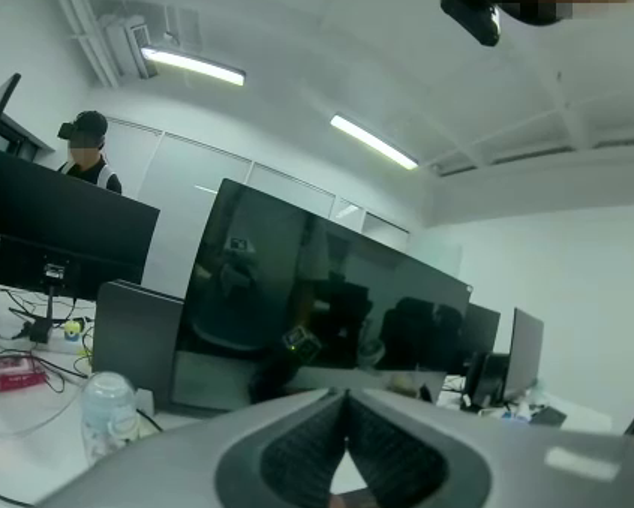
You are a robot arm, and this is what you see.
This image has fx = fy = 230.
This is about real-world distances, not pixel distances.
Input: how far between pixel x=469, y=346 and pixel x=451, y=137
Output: 295 cm
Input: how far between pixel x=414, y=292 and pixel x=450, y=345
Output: 21 cm
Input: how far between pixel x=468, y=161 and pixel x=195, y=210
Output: 419 cm
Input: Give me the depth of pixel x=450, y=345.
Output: 50 cm
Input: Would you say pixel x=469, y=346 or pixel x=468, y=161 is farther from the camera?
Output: pixel x=468, y=161
